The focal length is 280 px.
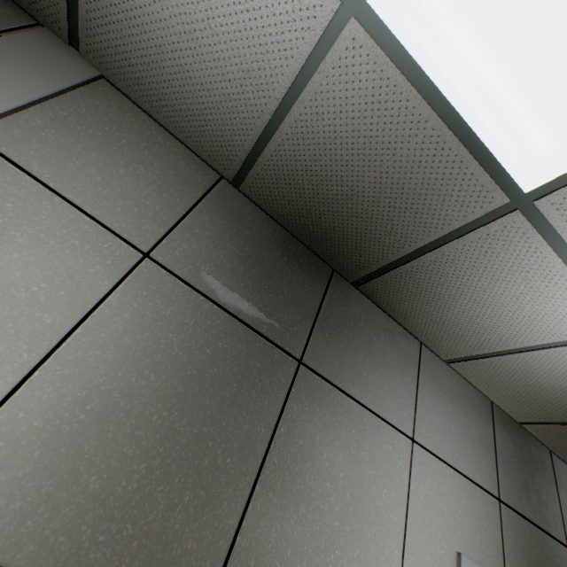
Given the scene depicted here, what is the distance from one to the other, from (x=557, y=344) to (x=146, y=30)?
2693mm

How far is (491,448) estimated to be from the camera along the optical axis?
2133mm

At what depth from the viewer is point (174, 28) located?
3.91ft

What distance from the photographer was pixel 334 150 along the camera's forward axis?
4.31 ft

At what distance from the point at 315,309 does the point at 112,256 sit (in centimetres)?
108

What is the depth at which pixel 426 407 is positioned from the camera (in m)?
1.91

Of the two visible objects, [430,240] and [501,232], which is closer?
[501,232]

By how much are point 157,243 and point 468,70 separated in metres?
1.37

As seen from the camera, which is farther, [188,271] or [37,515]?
[188,271]

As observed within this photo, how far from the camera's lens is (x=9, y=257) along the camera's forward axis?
1.01 metres

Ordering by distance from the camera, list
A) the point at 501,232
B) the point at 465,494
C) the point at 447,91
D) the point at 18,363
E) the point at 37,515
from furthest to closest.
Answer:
the point at 465,494 → the point at 501,232 → the point at 447,91 → the point at 18,363 → the point at 37,515

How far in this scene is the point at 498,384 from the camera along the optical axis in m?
2.14

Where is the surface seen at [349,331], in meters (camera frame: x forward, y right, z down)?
(1.79, 0.42, 0.30)

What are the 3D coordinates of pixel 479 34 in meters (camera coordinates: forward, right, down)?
(0.89, 0.61, -0.78)

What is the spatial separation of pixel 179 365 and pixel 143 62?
4.65ft

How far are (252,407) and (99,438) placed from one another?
1.91 ft

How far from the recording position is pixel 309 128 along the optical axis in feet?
4.22

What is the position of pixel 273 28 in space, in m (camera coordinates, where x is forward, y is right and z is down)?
(1.07, -0.04, -0.96)

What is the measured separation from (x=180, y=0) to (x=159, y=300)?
47.1 inches

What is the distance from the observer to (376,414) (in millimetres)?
1654

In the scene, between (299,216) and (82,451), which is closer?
(82,451)

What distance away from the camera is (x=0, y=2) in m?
1.34

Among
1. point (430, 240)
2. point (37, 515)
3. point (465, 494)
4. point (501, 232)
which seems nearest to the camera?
point (37, 515)
